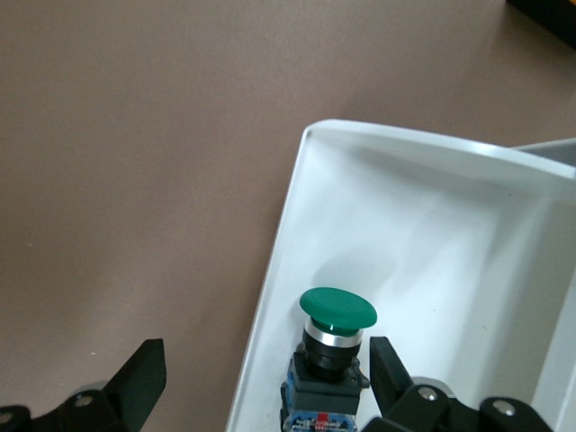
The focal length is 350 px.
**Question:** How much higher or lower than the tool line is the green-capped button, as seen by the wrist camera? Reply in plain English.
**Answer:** 1.5cm up in the tool frame.

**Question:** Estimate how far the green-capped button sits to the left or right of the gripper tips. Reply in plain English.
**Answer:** Around 3.5cm right.

